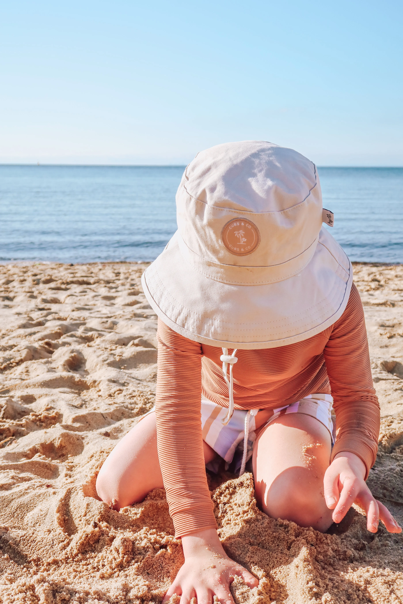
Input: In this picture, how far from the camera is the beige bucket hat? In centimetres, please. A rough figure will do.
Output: 76 centimeters.
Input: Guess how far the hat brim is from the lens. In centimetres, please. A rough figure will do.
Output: 78 centimeters.
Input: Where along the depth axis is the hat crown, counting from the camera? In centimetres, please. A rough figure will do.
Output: 76 centimeters.
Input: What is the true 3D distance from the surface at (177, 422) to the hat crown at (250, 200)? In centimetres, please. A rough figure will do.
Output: 33 centimeters.
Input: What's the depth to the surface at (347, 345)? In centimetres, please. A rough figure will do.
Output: 92 centimeters.
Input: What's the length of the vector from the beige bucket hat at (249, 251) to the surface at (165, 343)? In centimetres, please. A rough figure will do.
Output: 21 centimeters.
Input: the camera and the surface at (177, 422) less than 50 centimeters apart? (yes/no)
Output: No.
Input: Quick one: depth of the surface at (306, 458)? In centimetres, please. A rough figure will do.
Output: 94 centimeters.
